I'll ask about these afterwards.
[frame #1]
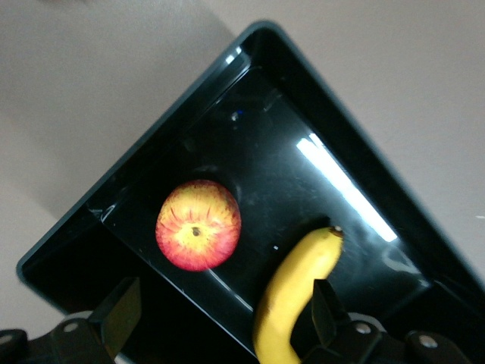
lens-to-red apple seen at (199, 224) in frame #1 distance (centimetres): 22
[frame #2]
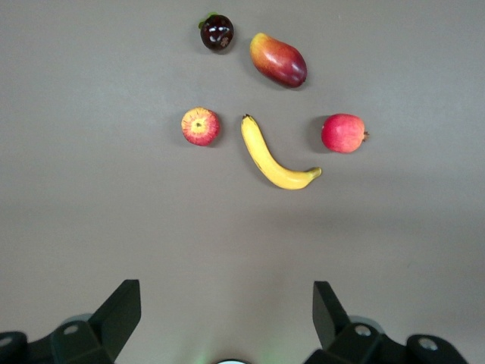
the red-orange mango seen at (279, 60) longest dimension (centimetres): 12
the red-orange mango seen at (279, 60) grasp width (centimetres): 7
